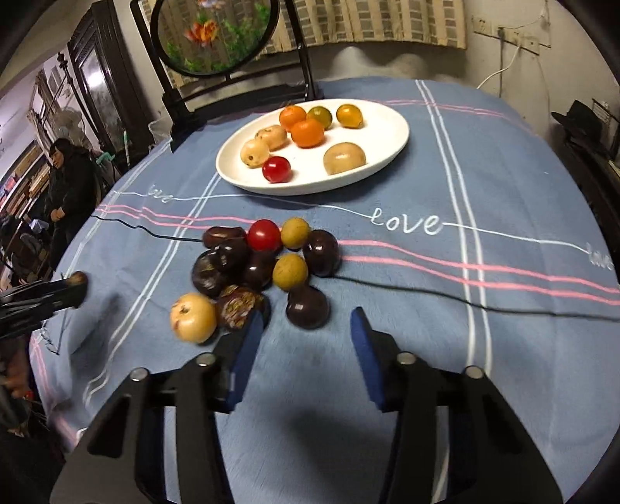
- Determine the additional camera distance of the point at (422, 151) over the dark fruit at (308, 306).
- 3.7 inches
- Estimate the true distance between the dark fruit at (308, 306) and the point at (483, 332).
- 4.8 inches
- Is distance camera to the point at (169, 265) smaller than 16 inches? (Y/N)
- Y
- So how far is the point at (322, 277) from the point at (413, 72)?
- 41.4 inches
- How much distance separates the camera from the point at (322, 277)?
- 7.3 inches
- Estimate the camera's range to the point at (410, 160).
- 9.5 inches
